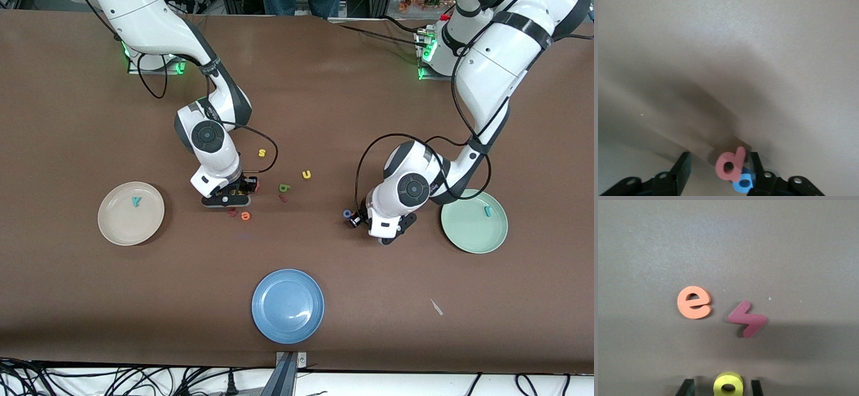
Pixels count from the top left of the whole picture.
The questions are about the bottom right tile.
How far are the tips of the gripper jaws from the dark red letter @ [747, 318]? Approx. 0.064 m
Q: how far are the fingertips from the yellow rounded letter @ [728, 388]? Approx. 0.006 m
